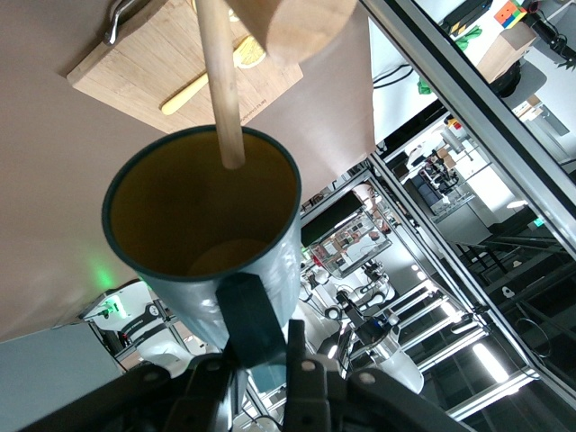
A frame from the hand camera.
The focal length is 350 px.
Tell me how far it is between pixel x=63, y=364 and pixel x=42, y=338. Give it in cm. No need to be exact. 10 centimetres.
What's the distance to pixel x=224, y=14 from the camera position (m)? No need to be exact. 0.11 metres.
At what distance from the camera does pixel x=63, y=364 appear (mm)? 1032 millimetres.
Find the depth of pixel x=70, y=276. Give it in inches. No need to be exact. 32 inches.
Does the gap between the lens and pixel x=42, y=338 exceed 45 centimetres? Yes.
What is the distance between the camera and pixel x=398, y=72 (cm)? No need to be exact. 99 centimetres.
